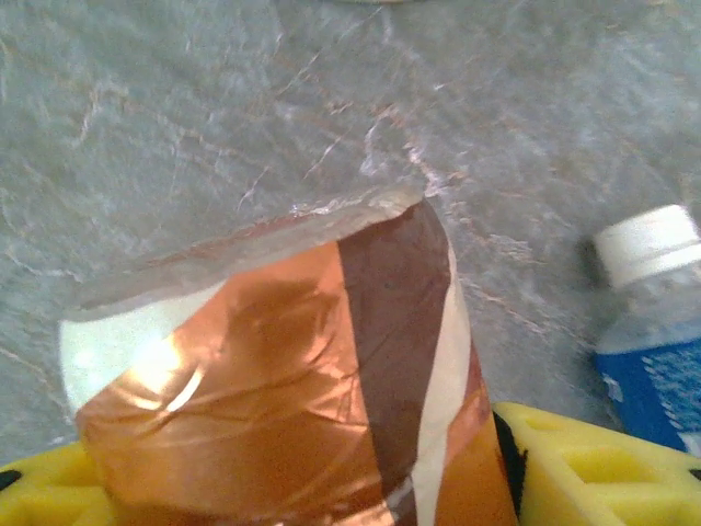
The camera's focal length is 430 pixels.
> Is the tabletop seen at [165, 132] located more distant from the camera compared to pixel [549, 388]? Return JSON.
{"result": false}
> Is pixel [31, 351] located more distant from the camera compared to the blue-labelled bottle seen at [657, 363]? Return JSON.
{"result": false}
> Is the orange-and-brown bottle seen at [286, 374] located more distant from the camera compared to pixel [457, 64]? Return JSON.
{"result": false}
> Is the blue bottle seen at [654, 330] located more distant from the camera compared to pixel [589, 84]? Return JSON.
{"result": false}
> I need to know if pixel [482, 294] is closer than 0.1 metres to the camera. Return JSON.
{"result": false}
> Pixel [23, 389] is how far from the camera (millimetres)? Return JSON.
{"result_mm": 106}
